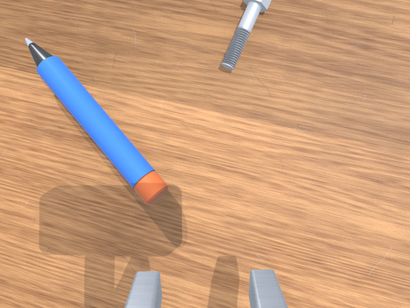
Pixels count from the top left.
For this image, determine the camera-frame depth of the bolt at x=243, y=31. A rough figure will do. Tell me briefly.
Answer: 192 mm.
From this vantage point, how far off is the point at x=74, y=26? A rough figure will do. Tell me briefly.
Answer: Depth: 219 mm.
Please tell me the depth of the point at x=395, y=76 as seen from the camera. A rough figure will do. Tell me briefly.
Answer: Somewhere near 187 mm.
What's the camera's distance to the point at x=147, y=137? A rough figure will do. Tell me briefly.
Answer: Estimated at 208 mm.
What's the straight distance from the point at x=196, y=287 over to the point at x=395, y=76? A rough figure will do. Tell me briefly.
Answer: Approximately 159 mm.
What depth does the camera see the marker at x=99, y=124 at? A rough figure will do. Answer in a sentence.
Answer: I'd estimate 197 mm.
